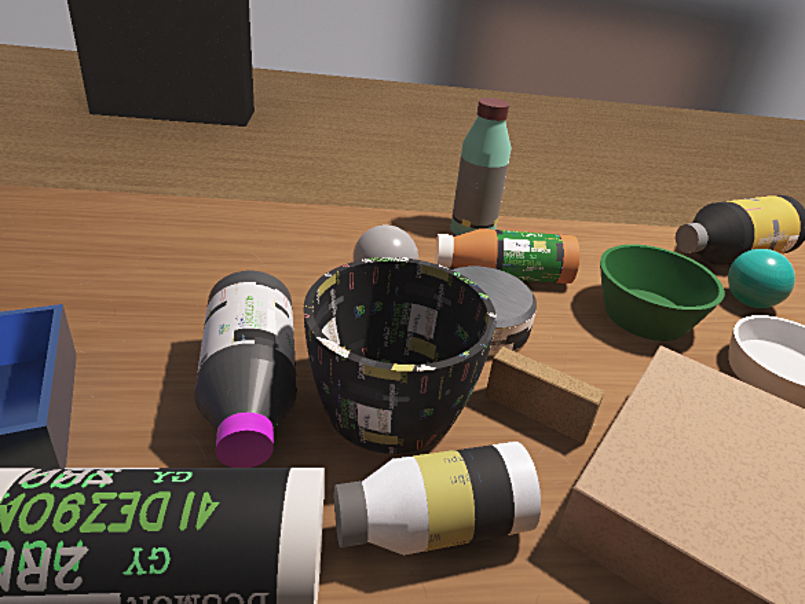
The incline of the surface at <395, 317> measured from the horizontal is 79°.
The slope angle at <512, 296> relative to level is 0°.
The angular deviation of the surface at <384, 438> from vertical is 14°.
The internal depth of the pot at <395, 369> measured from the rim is 8 centimeters.
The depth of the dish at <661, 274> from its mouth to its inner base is 4 centimeters.
